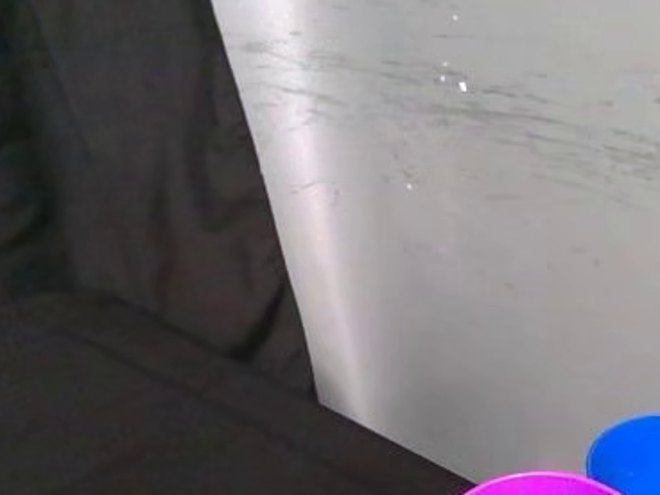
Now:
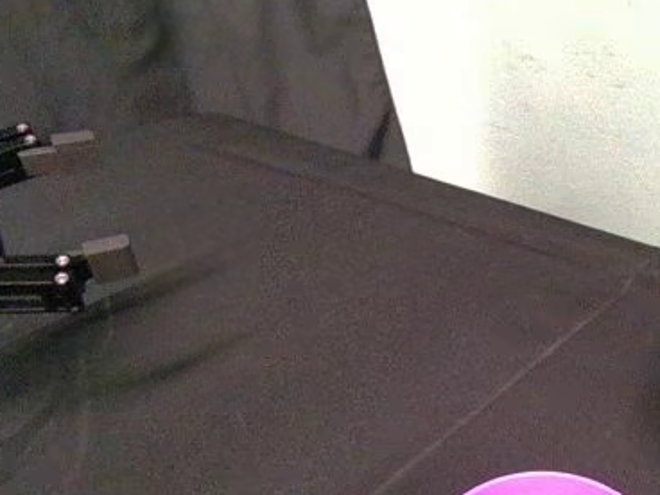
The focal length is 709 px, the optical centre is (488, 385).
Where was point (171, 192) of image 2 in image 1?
[30, 395]
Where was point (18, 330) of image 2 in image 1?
out of view
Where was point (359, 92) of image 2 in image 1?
[254, 266]
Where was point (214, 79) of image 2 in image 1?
[99, 251]
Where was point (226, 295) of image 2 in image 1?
out of view
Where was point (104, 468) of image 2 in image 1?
out of view
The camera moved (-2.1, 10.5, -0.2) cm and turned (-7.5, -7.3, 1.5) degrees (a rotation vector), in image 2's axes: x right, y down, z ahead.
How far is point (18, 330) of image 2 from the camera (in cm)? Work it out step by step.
In image 1: out of view, so can't triangulate
Depth ≈ 43.9 cm
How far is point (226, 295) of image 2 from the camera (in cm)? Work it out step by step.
In image 1: out of view, so can't triangulate
Depth ≈ 45.0 cm
